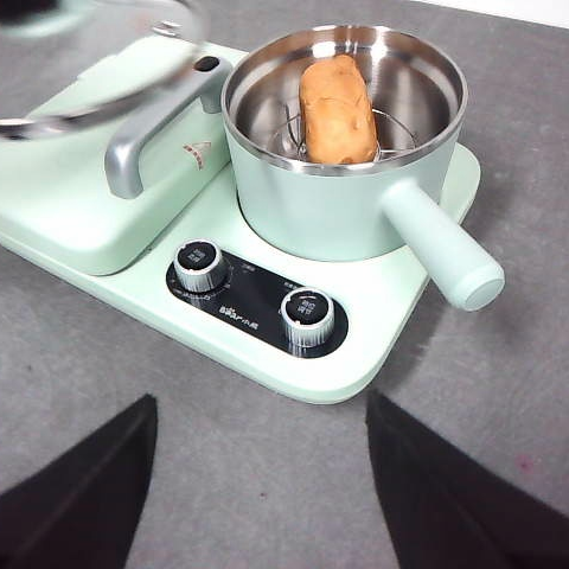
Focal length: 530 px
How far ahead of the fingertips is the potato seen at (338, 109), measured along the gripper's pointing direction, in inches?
10.3 inches from the fingertips.
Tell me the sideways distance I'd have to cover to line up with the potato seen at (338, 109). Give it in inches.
From here, 2.0 inches right.
